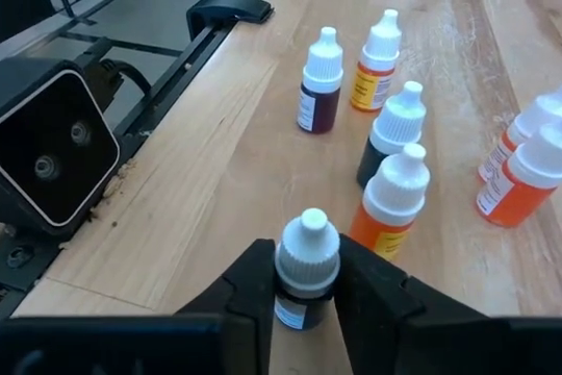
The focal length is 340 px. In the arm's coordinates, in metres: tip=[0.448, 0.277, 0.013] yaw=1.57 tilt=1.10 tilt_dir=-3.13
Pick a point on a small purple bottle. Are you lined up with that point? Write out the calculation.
Small purple bottle: pixel (307, 265)
Spot straight below the gripper: (300, 269)
Gap right in the picture ~ -0.001 m
Gap up in the picture ~ -0.020 m
Picture right, in the arm's axes = (cos(yaw), sin(yaw)) = (cos(1.57), sin(1.57)) = (0.001, 1.000)
Picture up, in the arm's axes = (-sin(yaw), cos(yaw)) = (-1.000, 0.001)
Move = gap right * picture right + gap up * picture up = -0.001 * (0.001, 1.000) + (-0.020) * (-1.000, 0.001) = (0.020, -0.001) m
New position = tip + move = (0.448, 0.277) + (0.020, -0.001) = (0.468, 0.276) m
Length of the move = sqrt(0.020**2 + (-0.001)**2) = 0.02002 m
Lined up (within 0.02 m)? 0.02002 >= 0.02, so no
